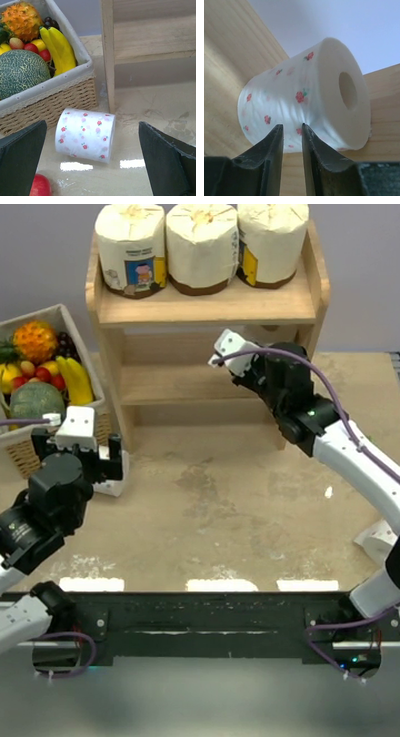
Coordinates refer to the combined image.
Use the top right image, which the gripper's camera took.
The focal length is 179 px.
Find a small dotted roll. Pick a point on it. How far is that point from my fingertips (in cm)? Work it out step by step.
Where the fingertips would meet: at (291, 127), depth ≈ 14.9 cm
Small dotted roll: at (303, 103), depth ≈ 14.6 cm
Forward = object depth − fingertip depth = 14.6 − 14.9 = -0.3 cm
Right of the fingertips ≈ 1.0 cm
Down from the fingertips ≈ -2.0 cm
Straight-line distance = √(forward² + right² + down²) = √((-0.3)² + 1.0² + (-2.0)²) = 2.3 cm
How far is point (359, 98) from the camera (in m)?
0.187
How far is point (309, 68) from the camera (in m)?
0.145
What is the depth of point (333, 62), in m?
0.160
